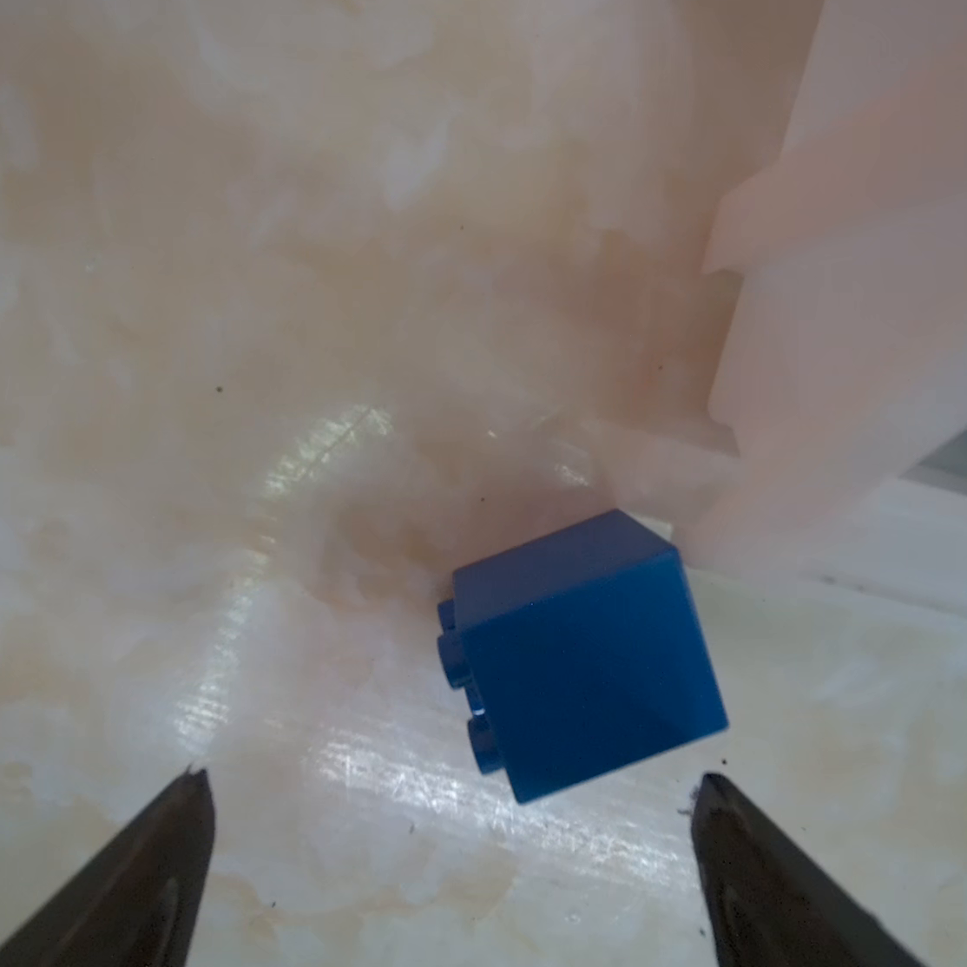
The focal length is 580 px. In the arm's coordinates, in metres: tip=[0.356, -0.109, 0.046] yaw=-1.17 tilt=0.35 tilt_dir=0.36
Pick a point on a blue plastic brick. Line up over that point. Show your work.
Blue plastic brick: pixel (570, 644)
Where the gripper would land: (443, 692)
Gap right in the picture: about 0.021 m
Gap up in the picture: about 0.023 m
Picture right, in the arm's axes = (cos(yaw), sin(yaw)) = (cos(-1.17), sin(-1.17)) = (0.390, -0.921)
Picture up, in the arm's axes = (-sin(yaw), cos(yaw)) = (0.921, 0.390)
Move = gap right * picture right + gap up * picture up = 0.021 * (0.390, -0.921) + 0.023 * (0.921, 0.390) = (0.029, -0.010) m
Target = tip + move = (0.356, -0.109) + (0.029, -0.010) = (0.385, -0.119) m
Distance to move = sqrt(0.029^2 + (-0.010)^2) = 0.031 m
Lined up before the move (within 0.02 m)? 0.031 >= 0.02, so no
